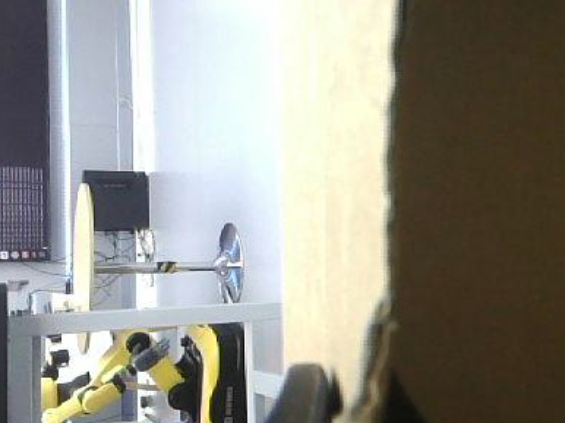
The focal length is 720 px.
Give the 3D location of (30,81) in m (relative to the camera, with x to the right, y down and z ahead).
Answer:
(-1.502, -0.779, 4.518)

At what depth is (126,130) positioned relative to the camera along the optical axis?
15.218ft

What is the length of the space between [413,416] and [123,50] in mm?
4816

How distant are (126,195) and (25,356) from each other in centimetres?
309.8

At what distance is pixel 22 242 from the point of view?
4395mm

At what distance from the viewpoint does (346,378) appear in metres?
0.10

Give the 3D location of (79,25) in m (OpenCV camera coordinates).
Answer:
(-1.234, -1.140, 4.610)

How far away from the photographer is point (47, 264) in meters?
4.43

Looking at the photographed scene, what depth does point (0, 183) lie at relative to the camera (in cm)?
439.3

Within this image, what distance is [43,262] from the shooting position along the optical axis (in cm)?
441.9

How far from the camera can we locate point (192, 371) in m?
2.47

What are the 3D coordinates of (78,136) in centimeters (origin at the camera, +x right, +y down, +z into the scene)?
(-123.2, -45.2, 454.0)

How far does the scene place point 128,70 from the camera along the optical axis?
468.3 centimetres

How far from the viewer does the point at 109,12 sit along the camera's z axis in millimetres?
4679
